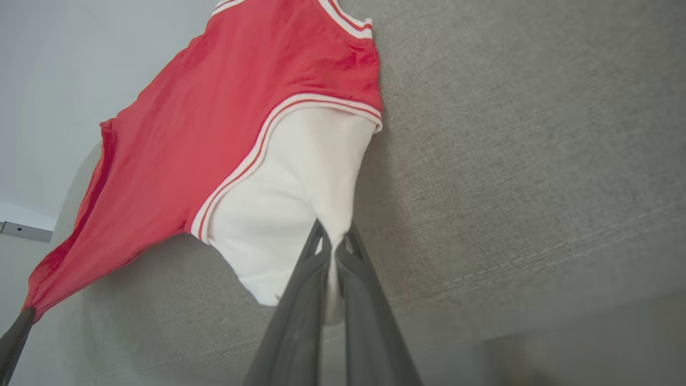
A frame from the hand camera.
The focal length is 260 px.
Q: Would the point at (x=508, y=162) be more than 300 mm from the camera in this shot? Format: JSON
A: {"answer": false}
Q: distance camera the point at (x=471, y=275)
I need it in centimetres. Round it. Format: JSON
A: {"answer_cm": 14}
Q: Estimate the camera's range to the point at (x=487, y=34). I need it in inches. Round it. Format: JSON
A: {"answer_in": 6}
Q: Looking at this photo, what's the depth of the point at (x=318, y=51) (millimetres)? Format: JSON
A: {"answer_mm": 187}
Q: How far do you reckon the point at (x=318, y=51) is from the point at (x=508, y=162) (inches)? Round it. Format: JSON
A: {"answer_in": 6}
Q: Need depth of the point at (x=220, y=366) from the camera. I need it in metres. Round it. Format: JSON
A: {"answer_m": 0.20}
